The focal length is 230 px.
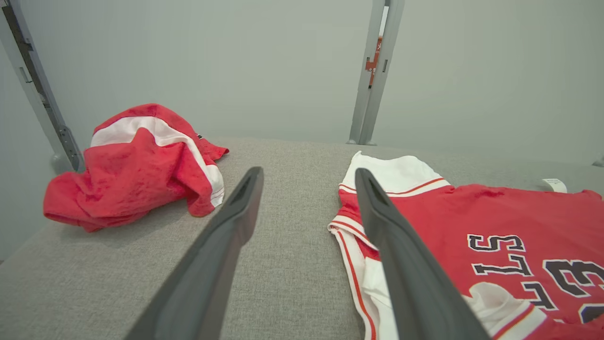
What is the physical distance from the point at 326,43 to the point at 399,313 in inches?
27.29

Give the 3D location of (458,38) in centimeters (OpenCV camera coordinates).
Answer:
(44.3, -35.2, 63.1)

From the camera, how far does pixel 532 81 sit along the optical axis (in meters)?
0.686

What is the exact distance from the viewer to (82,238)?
0.774 feet

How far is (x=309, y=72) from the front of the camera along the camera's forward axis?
67.9 centimetres

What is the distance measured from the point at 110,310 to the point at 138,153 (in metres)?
0.141

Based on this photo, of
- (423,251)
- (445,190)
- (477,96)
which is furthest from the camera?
(477,96)

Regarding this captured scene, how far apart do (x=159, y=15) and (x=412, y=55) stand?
713 mm

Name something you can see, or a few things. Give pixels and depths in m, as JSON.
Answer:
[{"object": "jersey", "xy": [518, 221], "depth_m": 0.274}]

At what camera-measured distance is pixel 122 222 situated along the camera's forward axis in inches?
9.03

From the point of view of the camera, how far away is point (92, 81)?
0.687 m

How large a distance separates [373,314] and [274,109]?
0.648 m

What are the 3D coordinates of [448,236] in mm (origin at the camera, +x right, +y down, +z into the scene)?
(162, 81, 251)

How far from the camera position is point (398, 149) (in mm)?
458

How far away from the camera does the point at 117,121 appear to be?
27.1 centimetres

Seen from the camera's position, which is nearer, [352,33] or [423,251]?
[423,251]

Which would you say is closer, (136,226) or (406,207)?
(136,226)

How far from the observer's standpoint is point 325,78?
0.689 metres
